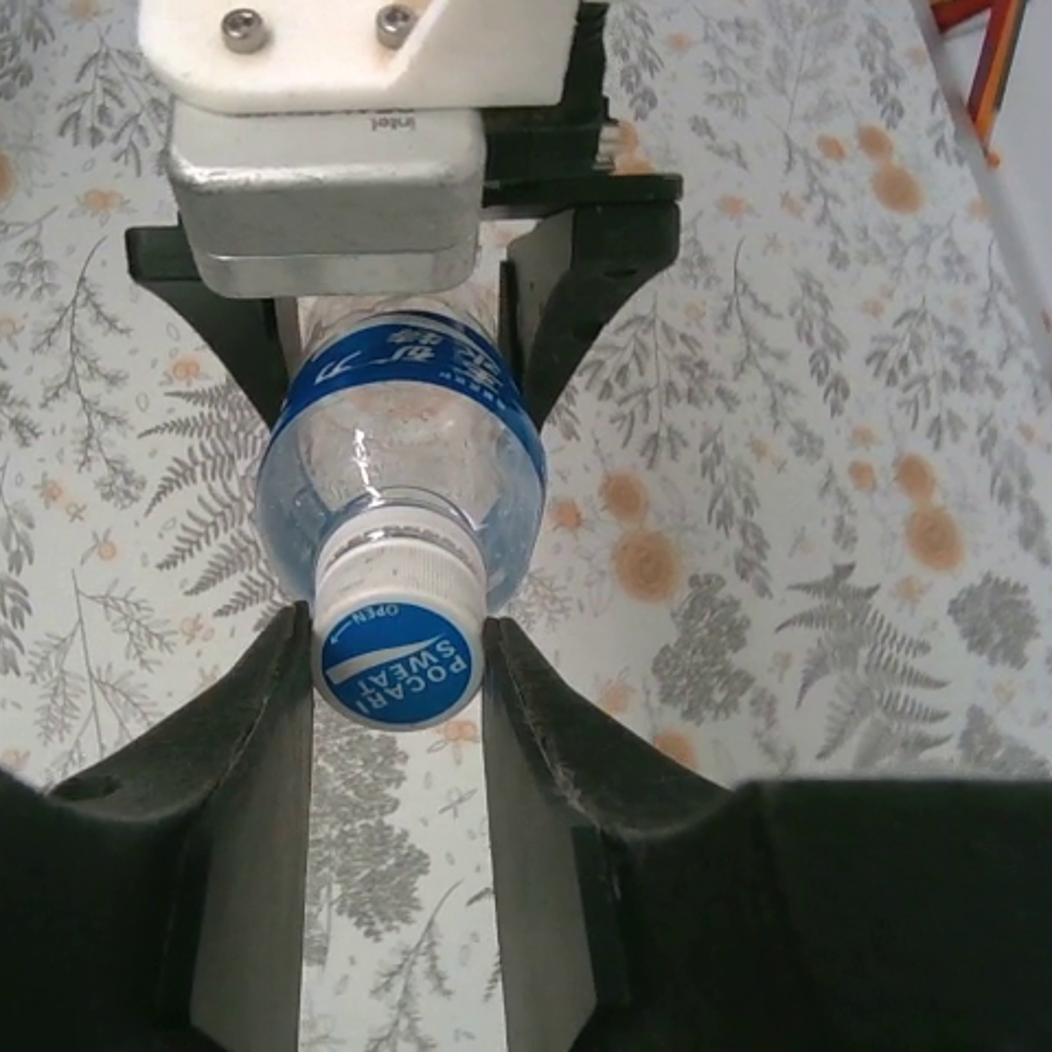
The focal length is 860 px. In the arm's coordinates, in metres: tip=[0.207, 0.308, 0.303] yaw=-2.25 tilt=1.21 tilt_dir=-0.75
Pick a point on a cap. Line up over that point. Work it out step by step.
Cap: pixel (397, 636)
Spot straight below the gripper: (404, 633)
Error right in the picture ≈ -0.004 m
Error up in the picture ≈ -0.003 m
Picture right, in the arm's axes = (cos(yaw), sin(yaw)) = (cos(-2.25), sin(-2.25)) = (-0.628, -0.778)
Picture up, in the arm's axes = (-sin(yaw), cos(yaw)) = (0.778, -0.628)
Move = error right × picture right + error up × picture up = -0.004 × (-0.628, -0.778) + (-0.003) × (0.778, -0.628) = (0.000, 0.005) m
Goal = tip + move = (0.207, 0.308) + (0.000, 0.005) = (0.207, 0.313) m
Length of the move = √(0.000² + 0.005²) = 0.005 m
Already lined up (within 0.02 m)? 0.005 < 0.02, so yes
